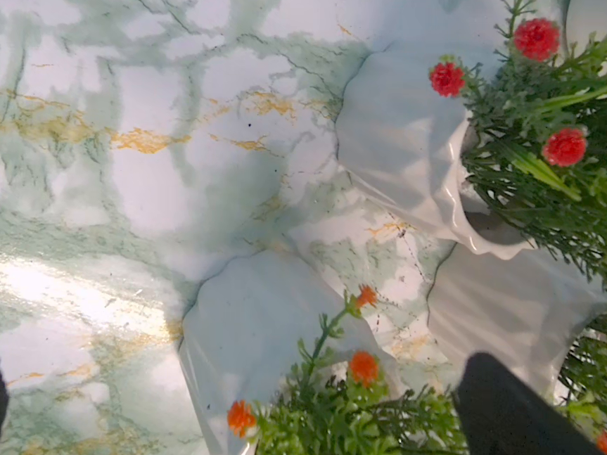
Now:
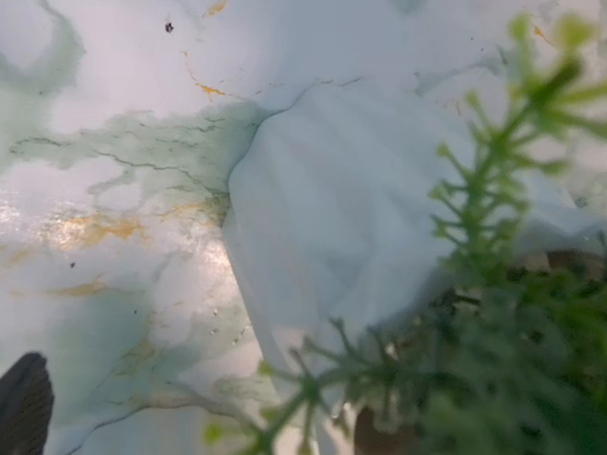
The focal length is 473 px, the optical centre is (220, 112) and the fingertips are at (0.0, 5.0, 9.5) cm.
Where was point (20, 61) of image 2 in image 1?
out of view
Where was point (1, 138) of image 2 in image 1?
[234, 30]
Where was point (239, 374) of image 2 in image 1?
[325, 241]
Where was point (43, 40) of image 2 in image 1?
out of view
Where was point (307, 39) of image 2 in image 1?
[396, 13]
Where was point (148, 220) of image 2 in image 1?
[296, 105]
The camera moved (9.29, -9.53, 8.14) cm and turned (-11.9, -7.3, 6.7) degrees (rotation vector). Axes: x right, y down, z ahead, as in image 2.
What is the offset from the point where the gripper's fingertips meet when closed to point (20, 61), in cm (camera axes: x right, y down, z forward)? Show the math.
Same point in image 1: out of view, so can't triangulate
Estimated depth ~ 13.3 cm
Right of the camera = (x - centre x) * depth / focal length = (20 - 220) * 13.3 / 473 = -5.6 cm
Down from the camera = (y - centre y) * depth / focal length = (61 - 112) * 13.3 / 473 = -1.4 cm
From the fingertips = (right, down, depth) - fingertips = (-5.6, -1.4, 13.3) - (0.0, 5.0, 9.5) = (-5.6, -6.4, 3.8) cm
Between the fingers? no
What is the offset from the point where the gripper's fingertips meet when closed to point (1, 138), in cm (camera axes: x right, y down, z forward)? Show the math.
Same point in image 1: (234, 30)
Lens distortion: small
Corrected for the turn = (234, 30) rotated by (11.9, 7.3, -6.7) degrees = (281, -83)
Disparity in x = 281 - 1 = 280 px
Pixels from centre = 281 - 220 = 61 px
Depth = (focal length * move right - pixels from centre * move ahead) / disparity = (473 * 9.29 - 61 * 8.14) / 280 = (4394.17 - 496.54) / 280 = 3897.63 / 280 = 13.9 cm
Right of the camera = (x - centre x) * depth / focal length = (1 - 220) * 13.9 / 473 = -6.4 cm
Down from the camera = (y - centre y) * depth / focal length = (138 - 112) * 13.9 / 473 = 0.8 cm
From the fingertips = (right, down, depth) - fingertips = (-6.4, 0.8, 13.9) - (0.0, 5.0, 9.5) = (-6.4, -4.2, 4.4) cm
Between the fingers? no
